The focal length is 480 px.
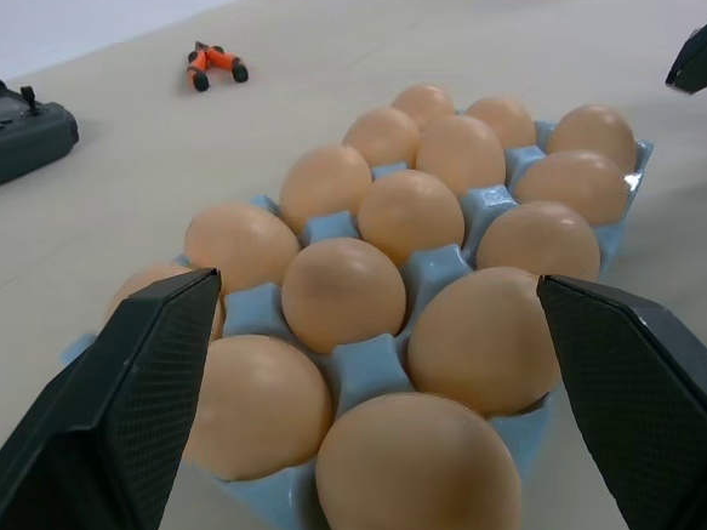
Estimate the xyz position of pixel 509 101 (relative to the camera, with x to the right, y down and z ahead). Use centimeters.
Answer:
(7.6, -7.9, 23.0)

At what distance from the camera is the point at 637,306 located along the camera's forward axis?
7.6cm

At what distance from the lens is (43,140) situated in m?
0.36

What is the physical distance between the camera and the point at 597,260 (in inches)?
6.25

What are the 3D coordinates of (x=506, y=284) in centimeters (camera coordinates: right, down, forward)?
(4.0, 0.5, 12.5)

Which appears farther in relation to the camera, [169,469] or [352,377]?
[352,377]

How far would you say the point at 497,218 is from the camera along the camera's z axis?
169 millimetres

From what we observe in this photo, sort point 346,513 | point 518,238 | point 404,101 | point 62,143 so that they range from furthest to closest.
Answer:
point 62,143
point 404,101
point 518,238
point 346,513

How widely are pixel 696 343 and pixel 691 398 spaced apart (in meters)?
0.01

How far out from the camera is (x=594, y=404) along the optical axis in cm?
8.0

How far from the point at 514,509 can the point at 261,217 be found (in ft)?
0.40

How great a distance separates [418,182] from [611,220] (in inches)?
3.03

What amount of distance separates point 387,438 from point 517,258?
0.08 metres

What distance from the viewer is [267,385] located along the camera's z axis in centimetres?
12.0

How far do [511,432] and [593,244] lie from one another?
0.08 m

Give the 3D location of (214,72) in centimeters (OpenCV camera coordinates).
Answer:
(-14.9, -20.6, 50.2)

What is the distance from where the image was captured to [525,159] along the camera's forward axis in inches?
8.16

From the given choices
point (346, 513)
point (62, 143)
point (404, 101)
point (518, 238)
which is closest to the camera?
point (346, 513)

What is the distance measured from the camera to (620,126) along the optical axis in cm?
20.8

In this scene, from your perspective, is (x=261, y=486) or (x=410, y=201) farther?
(x=410, y=201)

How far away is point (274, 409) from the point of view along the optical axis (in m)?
0.12

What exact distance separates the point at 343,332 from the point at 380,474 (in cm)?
5.1
